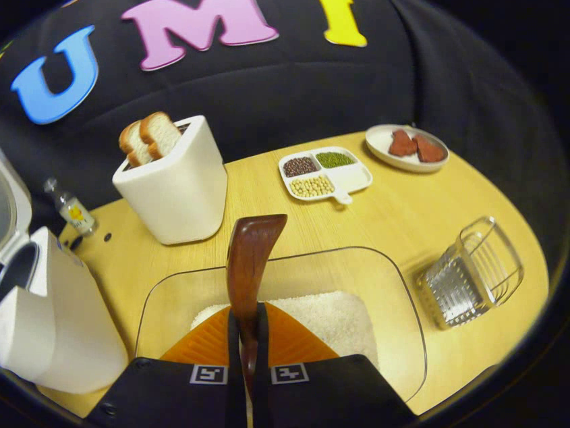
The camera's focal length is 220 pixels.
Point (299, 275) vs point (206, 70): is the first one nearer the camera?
Yes
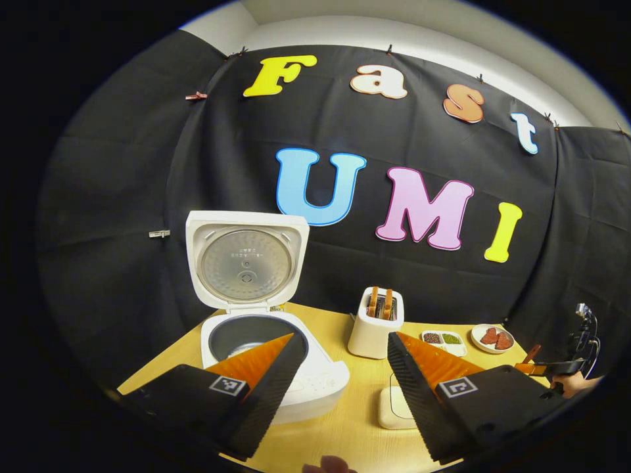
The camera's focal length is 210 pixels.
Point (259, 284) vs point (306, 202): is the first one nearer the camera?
Yes
